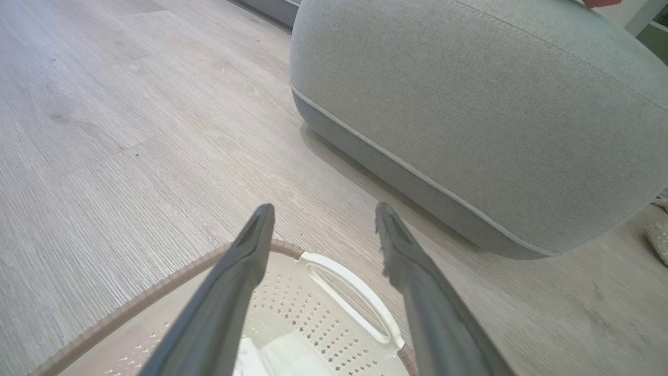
**What's the distance to pixel (321, 227) from the camera position (m)? Reply in plain English.**
The depth of pixel (321, 227) is 0.461 m.

**How far into the scene is the seat at pixel (496, 105), counting from the camera (m)? Reply in plain English.**
Looking through the camera, the seat at pixel (496, 105) is about 0.317 m away.

**What's the z-distance of pixel (356, 343) from the camera (m)? Reply in plain English.**
The distance from the camera to pixel (356, 343) is 0.258 m.

**Which object has the greater depth, pixel (222, 120) or pixel (322, 236)? Reply in plain English.**
Looking at pixel (222, 120) and pixel (322, 236), the one further back is pixel (222, 120).

**Determine whether pixel (152, 223) is located at a distance greater than 0.3 m from the camera. True or false?**
True

**Determine whether pixel (127, 197) is positioned farther from the camera than pixel (138, 74). True or false?**
False

**How far is pixel (322, 236) away from the seat at pixel (496, 105) (m)? Reply in plain English.**
Between pixel (322, 236) and the seat at pixel (496, 105), the distance is 0.326 m.

